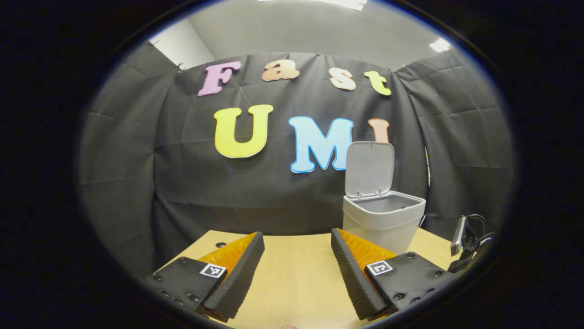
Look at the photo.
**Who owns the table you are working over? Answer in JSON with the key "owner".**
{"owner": "can't tell from the photo"}

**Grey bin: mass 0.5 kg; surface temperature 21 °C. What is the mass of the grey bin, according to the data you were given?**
0.5 kg

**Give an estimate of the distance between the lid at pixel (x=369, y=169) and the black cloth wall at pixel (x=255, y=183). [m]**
0.549 m

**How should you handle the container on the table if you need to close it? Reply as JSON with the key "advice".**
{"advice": "Push the raised lid gently forward and down from behind, keeping the body steady so it doesn't slide or tip."}

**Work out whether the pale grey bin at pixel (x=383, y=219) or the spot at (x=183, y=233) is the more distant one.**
The spot at (x=183, y=233)

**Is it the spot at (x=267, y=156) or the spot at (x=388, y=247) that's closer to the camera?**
The spot at (x=388, y=247)

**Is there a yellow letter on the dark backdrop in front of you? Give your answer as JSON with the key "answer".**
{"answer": "yes"}

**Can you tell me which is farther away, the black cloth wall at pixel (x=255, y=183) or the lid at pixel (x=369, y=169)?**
The black cloth wall

